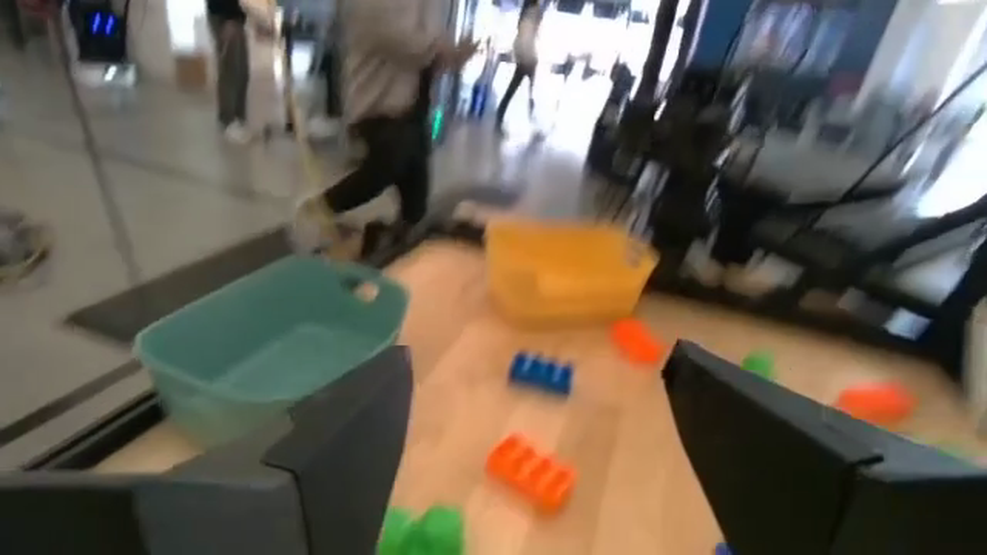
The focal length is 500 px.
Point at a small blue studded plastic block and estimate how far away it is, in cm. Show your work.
Location: (540, 372)
Edge pixels: (511, 365), (570, 380)
Size in the image = sqrt((570 - 511)^2 + (380 - 365)^2) = 61 px
Real size: about 6.1 cm
Depth = focal length * real size / size in the image = 500 * 6.1 / 61 = 50.0 cm
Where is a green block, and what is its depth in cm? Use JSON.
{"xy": [759, 356], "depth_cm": 54.1}
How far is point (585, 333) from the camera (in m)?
0.61
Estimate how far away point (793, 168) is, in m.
0.99
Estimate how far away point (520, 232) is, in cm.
68.5
